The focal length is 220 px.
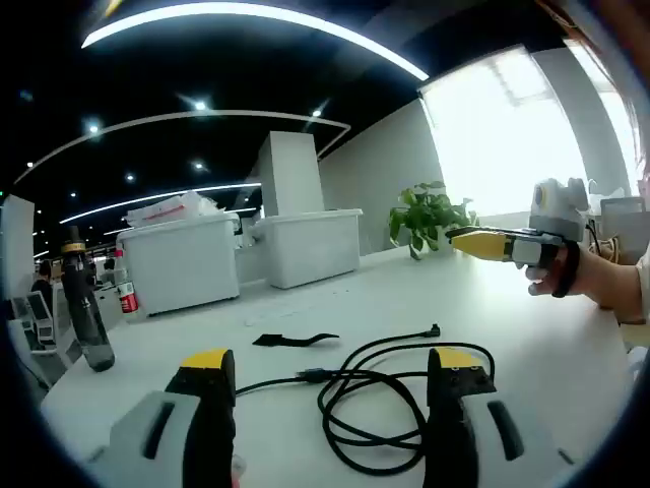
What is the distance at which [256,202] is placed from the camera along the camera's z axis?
5.219 meters

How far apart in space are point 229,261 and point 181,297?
7.61 inches

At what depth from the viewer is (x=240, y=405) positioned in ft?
0.505

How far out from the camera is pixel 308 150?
300.1cm

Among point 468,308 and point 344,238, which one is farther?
point 344,238

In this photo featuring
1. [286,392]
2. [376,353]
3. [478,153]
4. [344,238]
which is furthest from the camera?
[478,153]

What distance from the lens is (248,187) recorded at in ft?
15.438

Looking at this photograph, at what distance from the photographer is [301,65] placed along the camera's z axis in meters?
1.734

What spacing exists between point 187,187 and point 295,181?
2849 millimetres

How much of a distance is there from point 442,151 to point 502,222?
1.072 m

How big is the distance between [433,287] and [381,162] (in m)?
2.881

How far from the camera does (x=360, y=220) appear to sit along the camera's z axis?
3510 mm

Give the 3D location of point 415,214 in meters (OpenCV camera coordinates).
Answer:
(0.324, -0.132, 0.780)

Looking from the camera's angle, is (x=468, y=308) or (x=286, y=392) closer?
(x=286, y=392)

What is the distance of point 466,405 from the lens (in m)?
0.049

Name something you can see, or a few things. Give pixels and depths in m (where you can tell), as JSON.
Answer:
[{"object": "black data cable", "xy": [315, 376]}, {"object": "red-labelled bottle", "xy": [126, 295]}, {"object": "black Velcro strap", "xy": [282, 341], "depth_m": 0.296}, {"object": "white table", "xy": [528, 346]}, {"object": "dark bottle", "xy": [86, 315]}, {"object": "potted plant", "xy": [429, 216], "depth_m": 0.751}]

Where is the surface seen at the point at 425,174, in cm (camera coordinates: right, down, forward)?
(115.0, -91.3, 237.2)

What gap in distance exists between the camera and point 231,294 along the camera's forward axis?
1.988 feet
